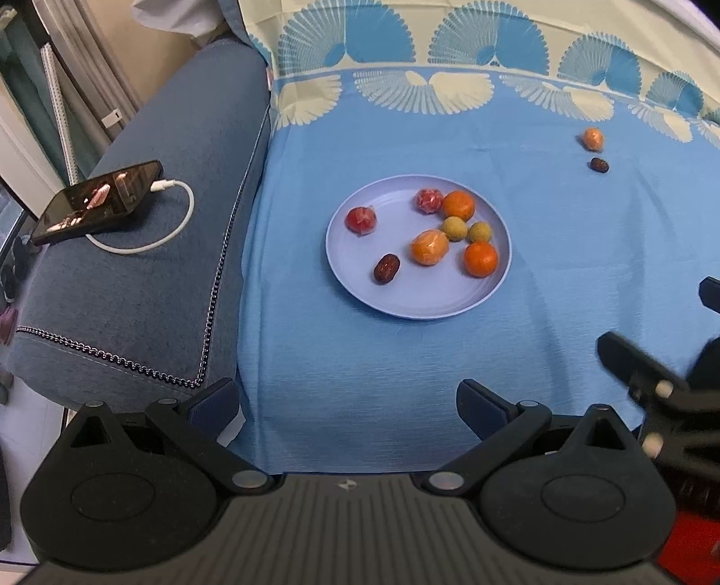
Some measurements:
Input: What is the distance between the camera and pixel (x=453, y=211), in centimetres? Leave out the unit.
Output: 35.5
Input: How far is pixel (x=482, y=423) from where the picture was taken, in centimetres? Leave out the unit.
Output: 11.0
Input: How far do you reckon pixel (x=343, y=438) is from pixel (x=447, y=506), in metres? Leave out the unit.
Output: 0.241
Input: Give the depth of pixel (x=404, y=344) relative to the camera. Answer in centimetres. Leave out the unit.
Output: 31.0
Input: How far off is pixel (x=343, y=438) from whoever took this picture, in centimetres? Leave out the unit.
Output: 27.7
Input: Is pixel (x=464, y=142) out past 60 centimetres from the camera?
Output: No.
